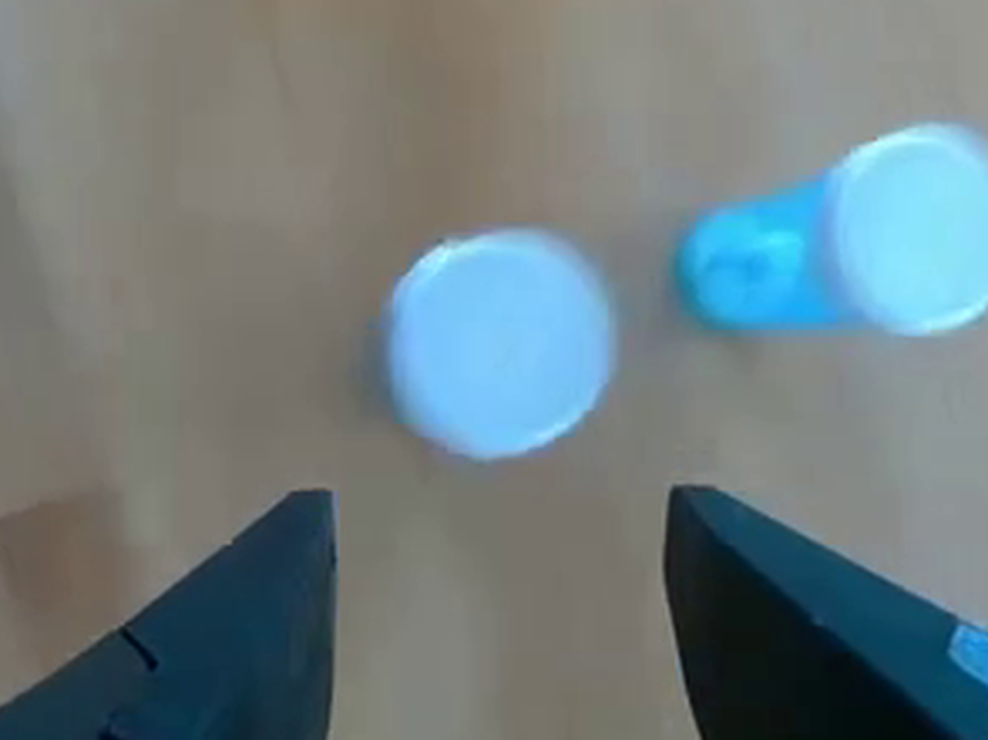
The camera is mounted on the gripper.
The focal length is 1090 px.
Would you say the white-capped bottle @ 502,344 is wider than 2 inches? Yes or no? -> no
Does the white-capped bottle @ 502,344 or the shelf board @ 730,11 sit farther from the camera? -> the shelf board
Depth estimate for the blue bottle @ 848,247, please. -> about 5.5 inches
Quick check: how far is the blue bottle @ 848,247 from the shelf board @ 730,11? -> about 3.1 inches
